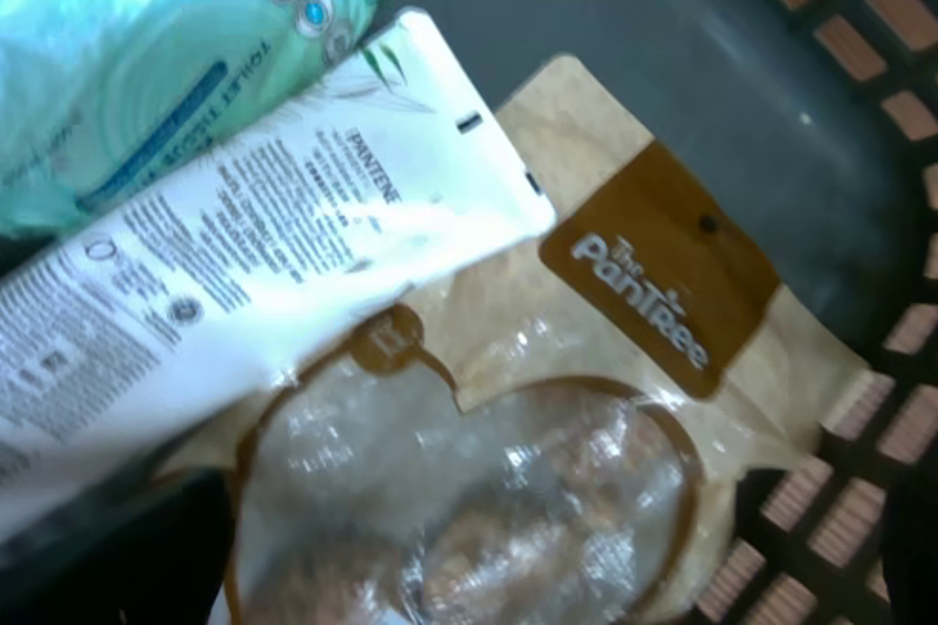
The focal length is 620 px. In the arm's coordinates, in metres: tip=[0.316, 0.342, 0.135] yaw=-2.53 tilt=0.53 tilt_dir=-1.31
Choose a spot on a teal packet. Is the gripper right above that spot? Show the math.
Teal packet: at (143, 44)
Spot straight below the gripper: (482, 404)
Offset right in the image ≈ -0.078 m
Offset up in the image ≈ 0.087 m
Image right, in the arm's axes = (cos(yaw), sin(yaw)) = (cos(-2.53), sin(-2.53)) = (-0.819, -0.574)
Image up, in the arm's axes = (-sin(yaw), cos(yaw)) = (0.574, -0.819)
Move = offset right × image right + offset up × image up = -0.078 × (-0.819, -0.574) + 0.087 × (0.574, -0.819) = (0.114, -0.026) m
Target = tip + move = (0.316, 0.342) + (0.114, -0.026) = (0.430, 0.316) m
Length of the move = √(0.114² + (-0.026)²) = 0.117 m
Lined up (within 0.02 m)? 0.117 ≥ 0.02, so no
